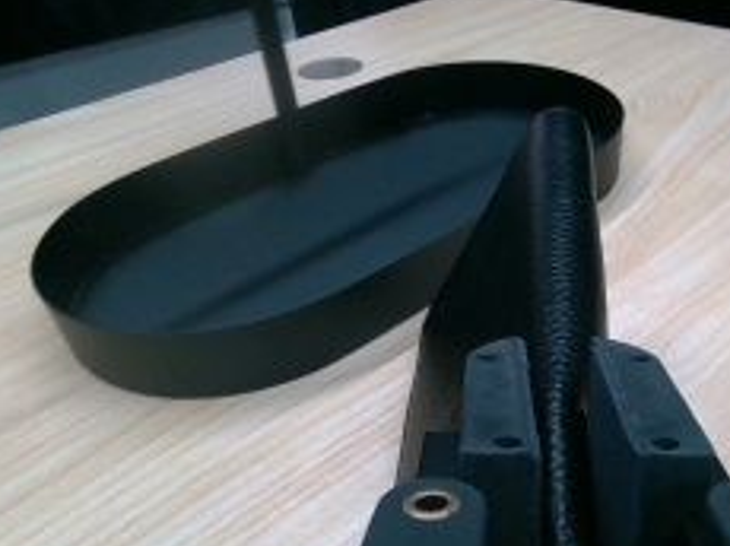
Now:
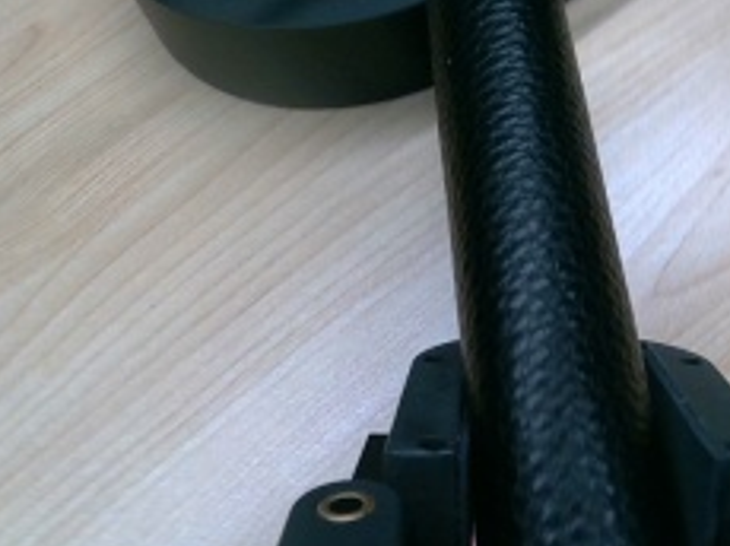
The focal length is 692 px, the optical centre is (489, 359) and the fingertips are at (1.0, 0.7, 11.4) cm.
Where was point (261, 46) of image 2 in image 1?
[165, 347]
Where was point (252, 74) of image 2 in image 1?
[149, 371]
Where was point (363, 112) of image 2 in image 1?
[235, 400]
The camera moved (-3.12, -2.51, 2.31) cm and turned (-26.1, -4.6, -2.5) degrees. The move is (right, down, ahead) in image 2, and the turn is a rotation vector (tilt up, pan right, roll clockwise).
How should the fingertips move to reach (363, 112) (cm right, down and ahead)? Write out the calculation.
Same point in image 1: (235, 400)
Lens distortion: small
With the camera's turn undone = (235, 400) rotated by (26.1, 4.6, 2.5) degrees = (284, 62)
Shift in x = 284 − 363 = -79 px
Pixels from centre = 284 − 489 = -205 px
Depth = (focal length × move right − pixels from centre × move ahead) / shift = (692 × (-3.12) − (-205) × 2.31) / (-79) = (-2159.04 − (-473.55)) / (-79) = -1685.49 / (-79) = 21.3 cm
Right of the camera = (x − centre x) × depth / focal length = (363 − 489) × 21.3 / 692 = -3.9 cm
Down from the camera = (y − centre y) × depth / focal length = (112 − 359) × 21.3 / 692 = -7.6 cm
From the fingertips = (right, down, depth) − fingertips = (-3.9, -7.6, 21.3) − (1.0, 0.7, 11.4) = (-4.9, -8.3, 9.9) cm
Is that point where the fingertips would close? no
